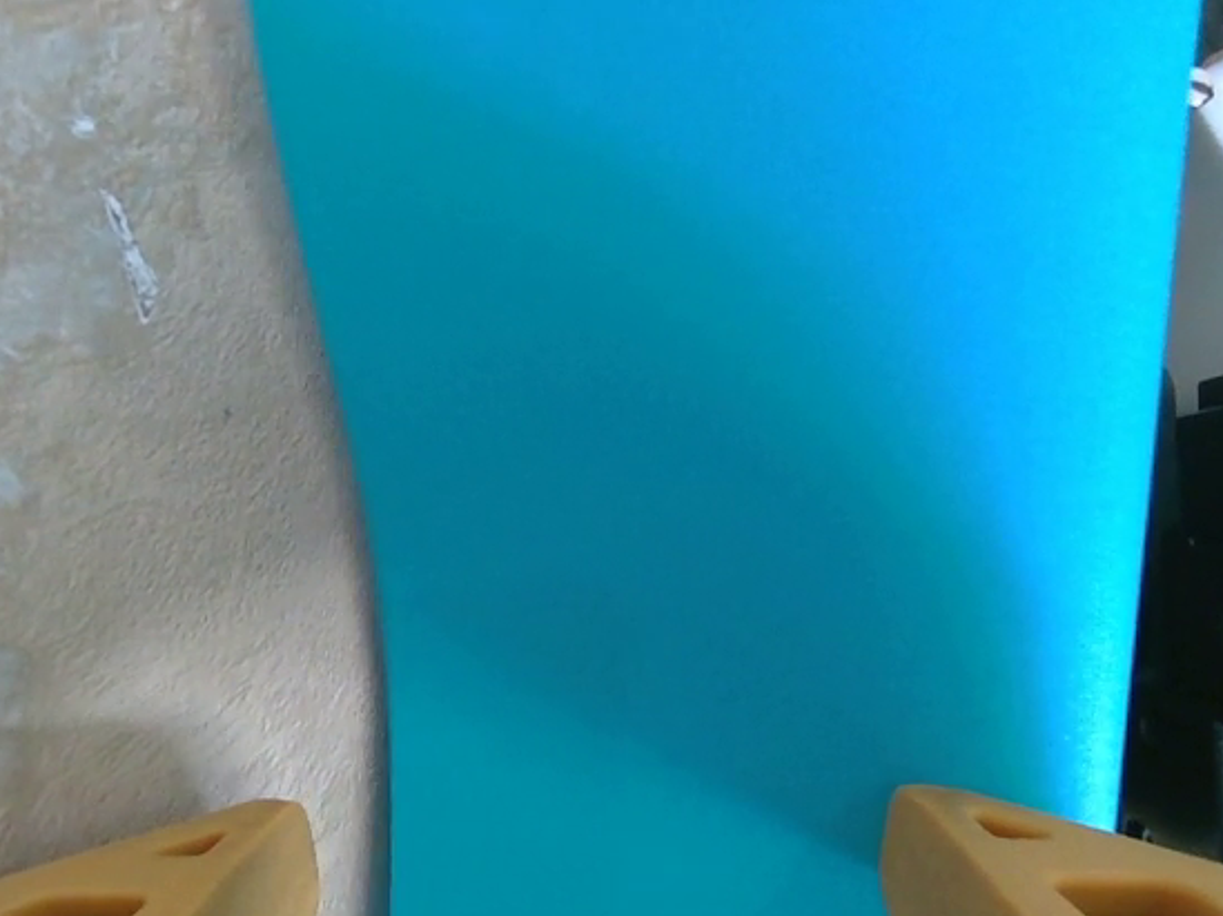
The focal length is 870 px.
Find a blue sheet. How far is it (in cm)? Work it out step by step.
Pixel: (742, 304)
Edge pixels: (368, 517), (1143, 517)
Apparent span = 1143 - 368 = 775 px
Physical span ≈ 8.6 cm
Depth = focal length × physical span / apparent span = 870 × 8.6 / 775 = 9.7 cm
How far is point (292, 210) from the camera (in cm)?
10.0
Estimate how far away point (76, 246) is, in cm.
8.1
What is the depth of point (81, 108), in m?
0.080
